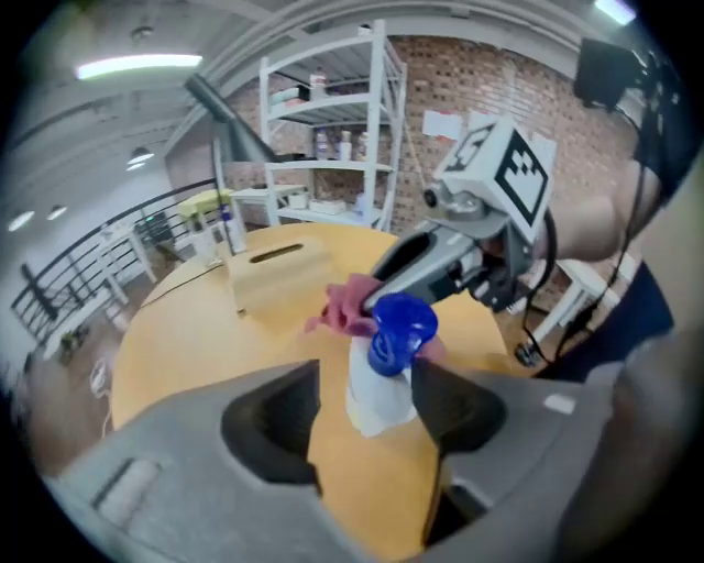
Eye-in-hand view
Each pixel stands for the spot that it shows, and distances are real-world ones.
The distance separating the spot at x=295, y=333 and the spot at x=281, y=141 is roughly 2314 millimeters.
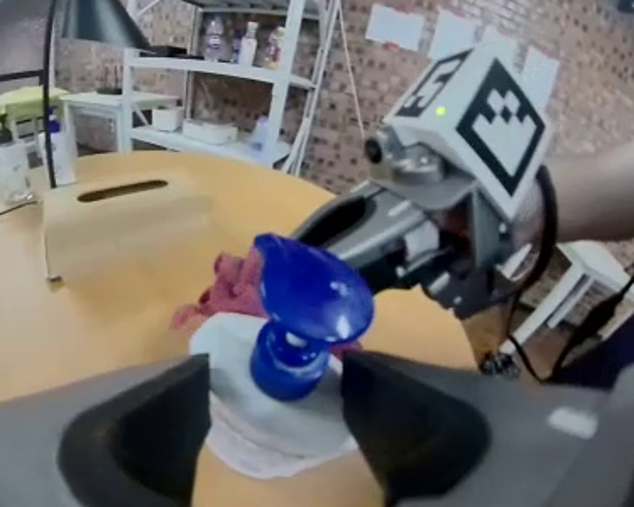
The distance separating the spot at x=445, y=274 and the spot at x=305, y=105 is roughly 1548 millimeters.
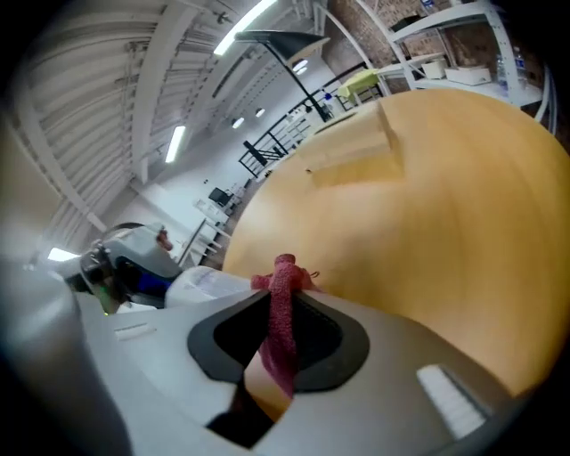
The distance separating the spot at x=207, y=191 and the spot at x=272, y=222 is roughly 4160 millimeters.
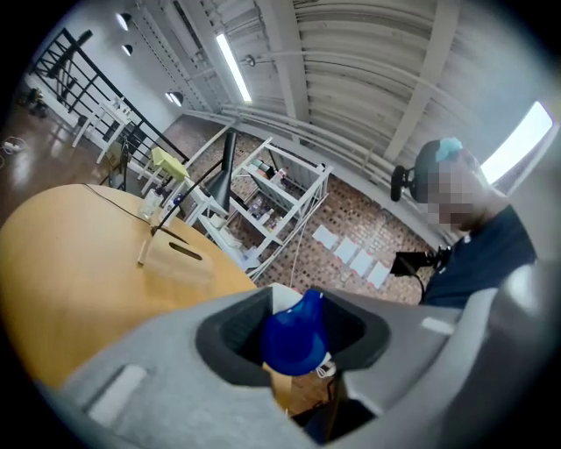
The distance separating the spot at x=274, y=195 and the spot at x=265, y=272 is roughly 1055 millimeters.
